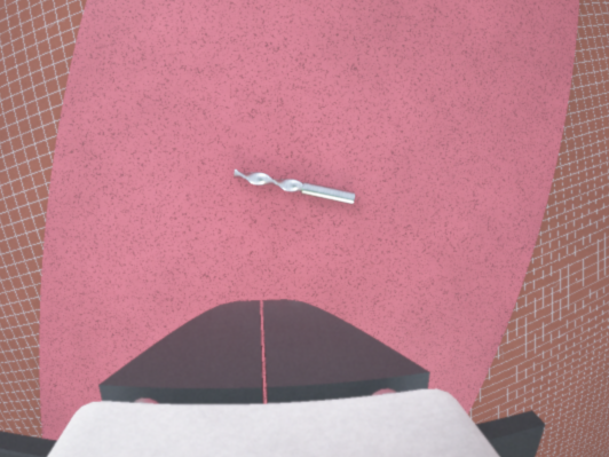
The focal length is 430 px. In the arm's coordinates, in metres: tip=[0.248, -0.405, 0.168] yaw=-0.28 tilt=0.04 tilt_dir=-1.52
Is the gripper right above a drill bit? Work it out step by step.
Drill bit: at (299, 187)
Where the gripper would land: (256, 233)
Offset right in the image: about 0.024 m
Offset up in the image: about 0.026 m
Image right, in the arm's axes = (cos(yaw), sin(yaw)) = (cos(-0.28), sin(-0.28)) = (0.961, -0.276)
Image up, in the arm's axes = (-sin(yaw), cos(yaw)) = (0.276, 0.961)
Move = offset right * image right + offset up * image up = 0.024 * (0.961, -0.276) + 0.026 * (0.276, 0.961) = (0.030, 0.018) m
Goal = tip + move = (0.248, -0.405) + (0.030, 0.018) = (0.278, -0.387) m
Distance to move = sqrt(0.030^2 + 0.018^2) = 0.035 m
Lined up (within 0.02 m)? 0.035 >= 0.02, so no
